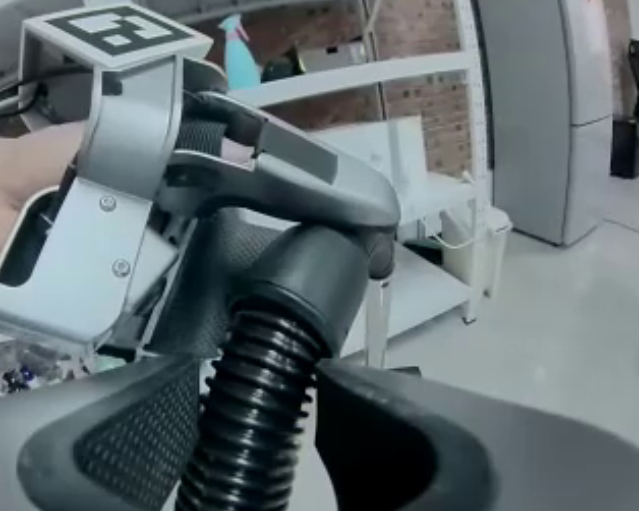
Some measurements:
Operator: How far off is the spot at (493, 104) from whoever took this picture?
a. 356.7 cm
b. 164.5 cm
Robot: b
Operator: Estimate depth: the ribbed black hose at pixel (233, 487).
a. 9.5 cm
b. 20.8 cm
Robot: a
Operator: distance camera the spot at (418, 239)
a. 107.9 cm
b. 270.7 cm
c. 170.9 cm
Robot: c
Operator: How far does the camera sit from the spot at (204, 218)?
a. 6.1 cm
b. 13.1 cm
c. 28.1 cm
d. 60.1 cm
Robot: b
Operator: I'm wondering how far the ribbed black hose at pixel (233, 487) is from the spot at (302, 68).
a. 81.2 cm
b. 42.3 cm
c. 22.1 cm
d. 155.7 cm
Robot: a
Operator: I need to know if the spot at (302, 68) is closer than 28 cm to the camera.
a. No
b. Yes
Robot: a
